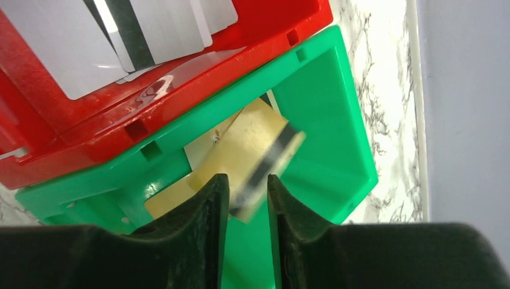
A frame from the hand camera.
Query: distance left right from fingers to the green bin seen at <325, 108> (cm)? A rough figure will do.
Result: right by 5
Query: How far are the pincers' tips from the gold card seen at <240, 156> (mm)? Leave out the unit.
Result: 22
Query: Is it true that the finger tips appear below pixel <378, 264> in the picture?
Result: no
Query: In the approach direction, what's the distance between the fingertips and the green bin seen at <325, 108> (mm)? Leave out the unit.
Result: 56
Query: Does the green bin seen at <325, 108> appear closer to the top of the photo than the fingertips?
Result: yes
